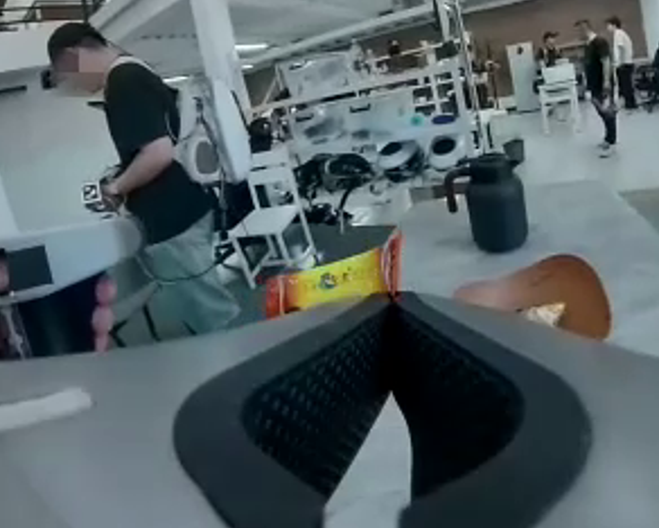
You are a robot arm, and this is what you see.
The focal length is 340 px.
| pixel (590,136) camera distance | 3.41 meters |
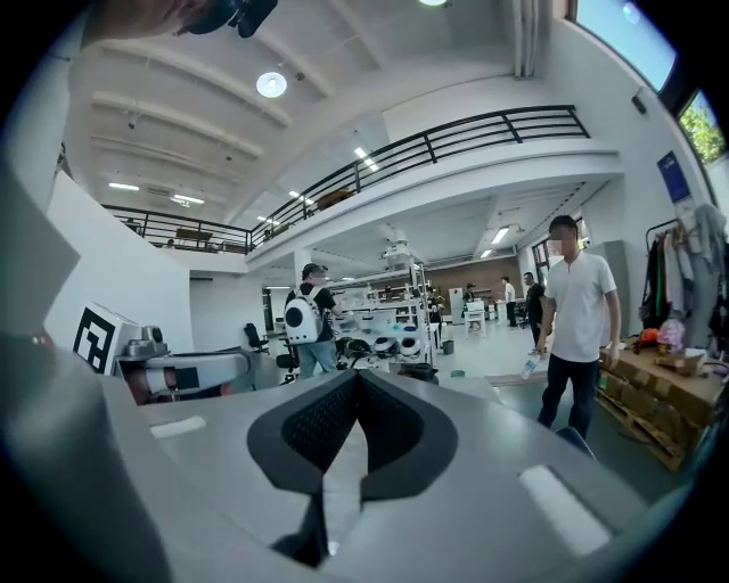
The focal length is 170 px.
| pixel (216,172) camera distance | 4.20 meters |
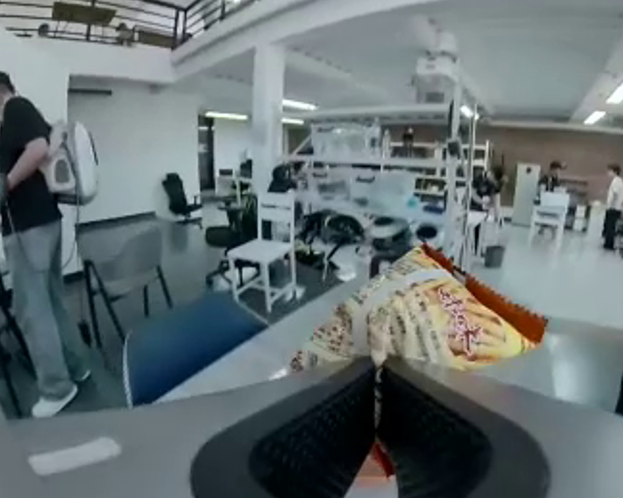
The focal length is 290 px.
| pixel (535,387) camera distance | 0.45 meters |
